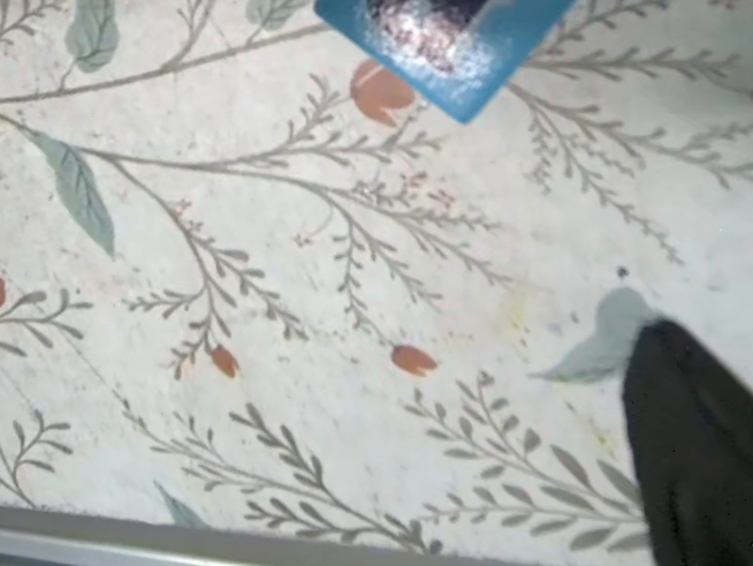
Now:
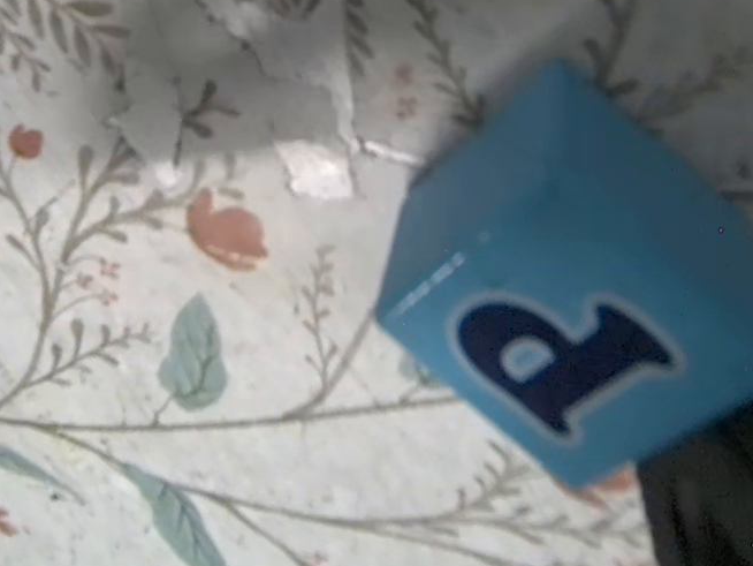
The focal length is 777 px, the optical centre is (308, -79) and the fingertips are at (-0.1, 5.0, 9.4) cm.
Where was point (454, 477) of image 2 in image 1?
[285, 111]
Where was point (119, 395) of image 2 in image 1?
[34, 65]
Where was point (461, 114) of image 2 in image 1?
out of view
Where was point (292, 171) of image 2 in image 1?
out of view
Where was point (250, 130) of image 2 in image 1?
out of view
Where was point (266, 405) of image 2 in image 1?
[147, 60]
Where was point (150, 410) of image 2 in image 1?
[57, 76]
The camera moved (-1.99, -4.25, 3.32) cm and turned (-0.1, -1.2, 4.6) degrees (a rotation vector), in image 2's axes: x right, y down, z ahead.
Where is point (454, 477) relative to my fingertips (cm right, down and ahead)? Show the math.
Match in image 1: (285, 111)
Lens distortion: small
Without the rotation = (285, 111) rotated by (0.1, 1.2, -4.6) degrees = (317, 110)
Parallax in y = 110 - 477 = -367 px
Pixels from centre = 110 - (-79) = 189 px
Depth = (focal length · move down - pixels from centre · move ahead) / parallax = (777 · (-4.25) - 189 · 3.32) / (-367) = (-3302.25 - 627.48) / (-367) = -3929.73 / (-367) = 10.7 cm
Right of the camera ≈ 2.0 cm
Down from the camera ≈ 7.2 cm
From the fingertips = (right, down, depth) - fingertips = (2.0, 7.2, 10.7) - (-0.1, 5.0, 9.4) = (2.1, 2.2, 1.3) cm
Between the fingers? no
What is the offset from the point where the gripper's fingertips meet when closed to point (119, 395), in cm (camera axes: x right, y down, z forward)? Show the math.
Match in image 1: (34, 65)
Lens distortion: small
Without the rotation = (34, 65) rotated by (0.1, 1.2, -4.6) degrees = (64, 83)
Parallax in y = 83 - 395 = -312 px
Pixels from centre = 83 - (-79) = 162 px
Depth = (focal length · move down - pixels from centre · move ahead) / parallax = (777 · (-4.25) - 162 · 3.32) / (-312) = (-3302.25 - 537.84) / (-312) = -3840.09 / (-312) = 12.3 cm
Right of the camera ≈ -3.0 cm
Down from the camera ≈ 7.0 cm
From the fingertips = (right, down, depth) - fingertips = (-3.0, 7.0, 12.3) - (-0.1, 5.0, 9.4) = (-2.9, 2.0, 2.9) cm
Between the fingers? no
